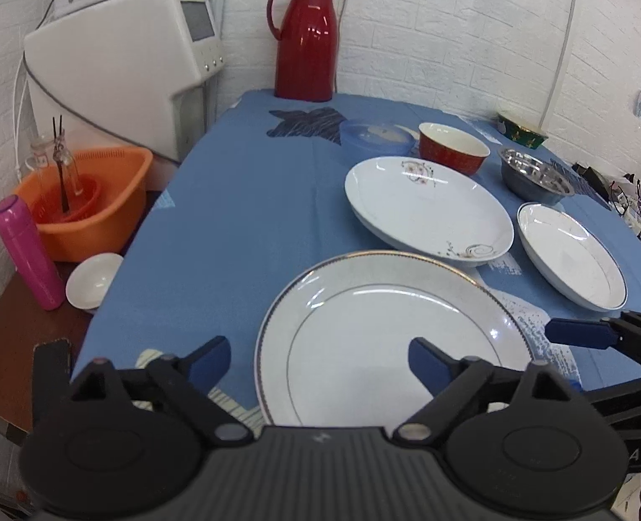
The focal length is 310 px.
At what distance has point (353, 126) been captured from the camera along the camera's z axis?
1.361 feet

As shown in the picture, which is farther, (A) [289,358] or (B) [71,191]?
(B) [71,191]

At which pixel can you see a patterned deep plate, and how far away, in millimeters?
(428,209), 335 millimeters

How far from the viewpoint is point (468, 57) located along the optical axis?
0.650 metres

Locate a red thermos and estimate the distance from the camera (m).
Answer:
(307, 45), 0.558 m

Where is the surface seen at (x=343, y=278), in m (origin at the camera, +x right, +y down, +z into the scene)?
(0.016, 0.012, 0.218)

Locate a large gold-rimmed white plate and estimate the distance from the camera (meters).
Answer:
[390,343], 0.200 meters

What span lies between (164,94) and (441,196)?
535 mm

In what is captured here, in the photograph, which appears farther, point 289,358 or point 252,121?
point 252,121

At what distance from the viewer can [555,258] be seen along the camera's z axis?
0.293 metres

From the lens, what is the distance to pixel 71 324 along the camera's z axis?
0.363 m

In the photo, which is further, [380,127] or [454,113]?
[454,113]

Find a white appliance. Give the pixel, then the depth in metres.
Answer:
(118, 66), 0.428 metres

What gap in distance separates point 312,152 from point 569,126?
98.3cm

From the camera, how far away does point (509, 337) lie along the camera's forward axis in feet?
0.599

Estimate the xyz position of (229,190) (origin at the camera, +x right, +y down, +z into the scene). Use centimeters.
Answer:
(-9.9, -7.6, 32.7)

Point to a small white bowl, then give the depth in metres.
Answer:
[93, 280], 0.401 metres

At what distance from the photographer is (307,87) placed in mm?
617

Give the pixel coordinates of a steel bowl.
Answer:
(533, 175)

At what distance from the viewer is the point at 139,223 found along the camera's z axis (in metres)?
0.537

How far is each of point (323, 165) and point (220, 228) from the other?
175mm

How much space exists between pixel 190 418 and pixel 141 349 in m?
0.151

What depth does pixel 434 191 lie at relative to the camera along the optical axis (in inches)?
14.00
